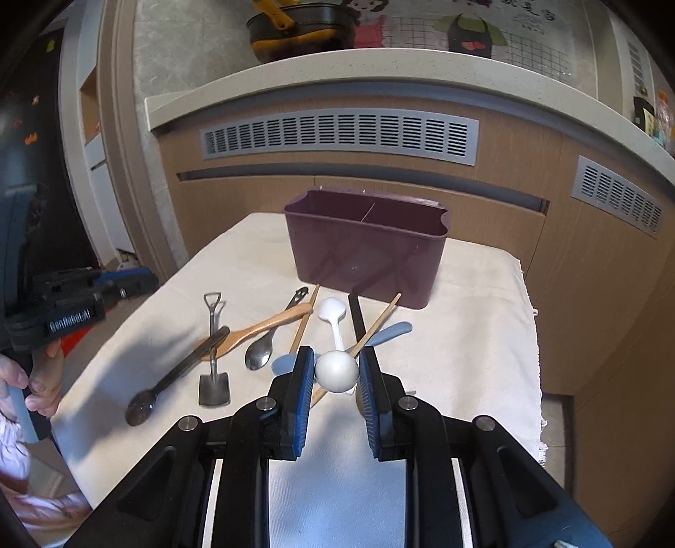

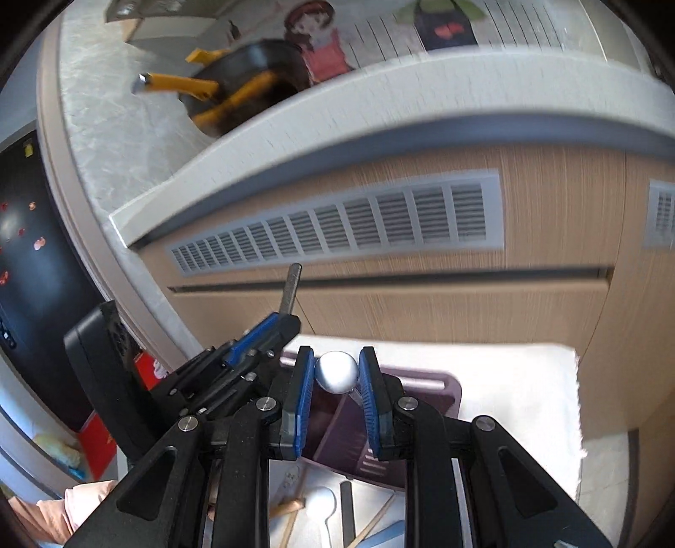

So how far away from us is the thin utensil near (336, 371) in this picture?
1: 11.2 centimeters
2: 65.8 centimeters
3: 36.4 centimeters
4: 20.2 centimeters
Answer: 1
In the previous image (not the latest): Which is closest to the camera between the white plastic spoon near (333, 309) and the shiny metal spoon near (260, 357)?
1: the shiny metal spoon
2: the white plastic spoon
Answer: 1
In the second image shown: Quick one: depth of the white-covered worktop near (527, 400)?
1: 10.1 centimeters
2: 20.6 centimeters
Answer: 2
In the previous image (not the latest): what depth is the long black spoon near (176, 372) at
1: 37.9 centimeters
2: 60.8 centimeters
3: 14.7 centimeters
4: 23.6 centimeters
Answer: 4
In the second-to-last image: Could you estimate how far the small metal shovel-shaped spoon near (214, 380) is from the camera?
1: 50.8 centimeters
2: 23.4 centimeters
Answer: 2
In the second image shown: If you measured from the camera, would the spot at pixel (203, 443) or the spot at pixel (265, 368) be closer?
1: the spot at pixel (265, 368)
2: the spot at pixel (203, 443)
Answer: 2
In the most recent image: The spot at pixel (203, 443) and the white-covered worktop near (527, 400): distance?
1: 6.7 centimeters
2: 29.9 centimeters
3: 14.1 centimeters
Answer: 2
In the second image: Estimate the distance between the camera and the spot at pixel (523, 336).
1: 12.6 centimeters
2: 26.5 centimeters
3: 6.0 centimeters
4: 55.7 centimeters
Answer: 2
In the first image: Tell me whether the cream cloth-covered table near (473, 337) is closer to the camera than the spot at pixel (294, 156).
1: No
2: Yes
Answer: 2
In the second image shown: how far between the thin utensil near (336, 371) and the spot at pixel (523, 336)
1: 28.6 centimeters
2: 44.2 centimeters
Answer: 1
